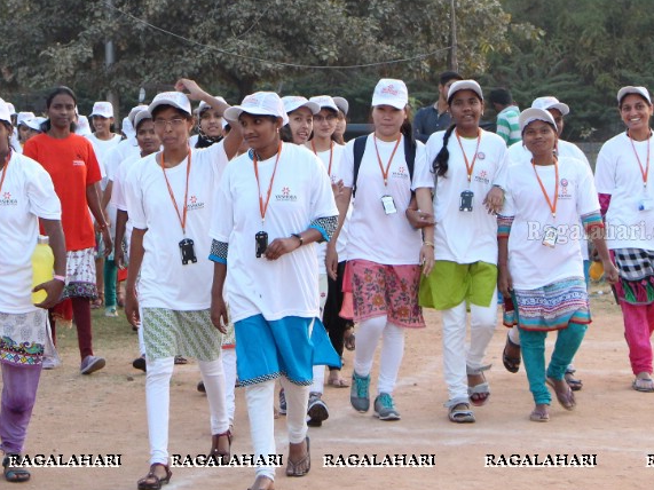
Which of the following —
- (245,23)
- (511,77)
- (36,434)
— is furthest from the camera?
(511,77)

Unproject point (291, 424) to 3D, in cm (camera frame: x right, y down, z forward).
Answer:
(-18, 91, 672)

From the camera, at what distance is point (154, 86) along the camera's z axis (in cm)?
2255

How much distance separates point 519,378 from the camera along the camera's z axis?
9.84m

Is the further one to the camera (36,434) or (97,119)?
(97,119)

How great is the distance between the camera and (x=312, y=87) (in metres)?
31.4

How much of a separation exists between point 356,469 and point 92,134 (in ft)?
27.2

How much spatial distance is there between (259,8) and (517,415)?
14.1 metres

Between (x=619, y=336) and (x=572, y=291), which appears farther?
(x=619, y=336)

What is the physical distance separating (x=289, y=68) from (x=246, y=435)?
15803mm

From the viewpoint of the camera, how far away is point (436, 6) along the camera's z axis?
22.8 meters

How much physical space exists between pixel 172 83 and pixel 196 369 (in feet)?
40.8

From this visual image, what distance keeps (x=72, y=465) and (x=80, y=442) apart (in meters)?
0.55

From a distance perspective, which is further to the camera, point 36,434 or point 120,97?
point 120,97

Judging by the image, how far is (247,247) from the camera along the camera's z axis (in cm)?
650

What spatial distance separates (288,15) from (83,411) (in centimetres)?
1377

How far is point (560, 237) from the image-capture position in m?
8.22

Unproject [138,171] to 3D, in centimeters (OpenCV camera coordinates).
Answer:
(-101, -40, 703)

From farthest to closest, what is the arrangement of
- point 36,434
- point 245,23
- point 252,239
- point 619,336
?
1. point 245,23
2. point 619,336
3. point 36,434
4. point 252,239

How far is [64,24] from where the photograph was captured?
22.3 m

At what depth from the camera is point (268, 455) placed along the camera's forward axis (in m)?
6.32

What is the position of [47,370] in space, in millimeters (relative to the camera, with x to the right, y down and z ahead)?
(-2154, 969, 10106)

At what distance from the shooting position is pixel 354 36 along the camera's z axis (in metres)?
21.5
